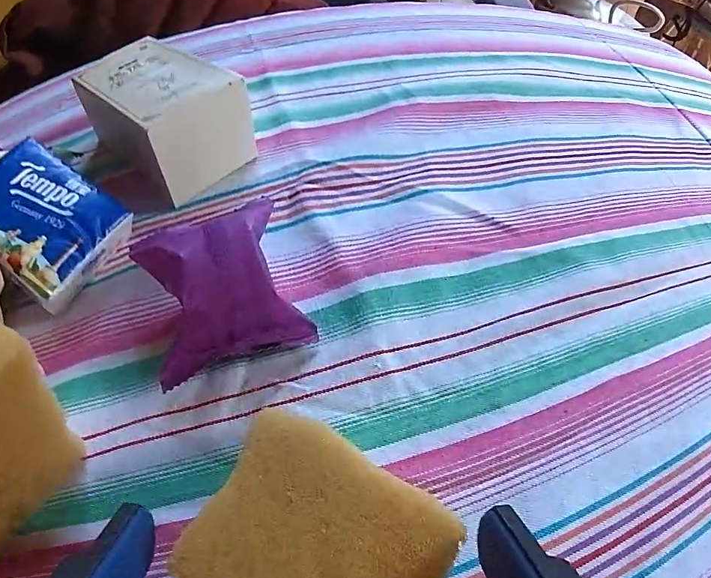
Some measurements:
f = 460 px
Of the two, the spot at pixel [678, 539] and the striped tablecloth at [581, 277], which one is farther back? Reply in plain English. Probably the striped tablecloth at [581, 277].
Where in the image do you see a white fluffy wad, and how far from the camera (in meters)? I can't tell, because I don't see any white fluffy wad.
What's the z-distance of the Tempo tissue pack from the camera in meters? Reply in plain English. Around 0.159 m.
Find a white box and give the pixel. [169, 112]
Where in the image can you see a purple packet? [222, 300]
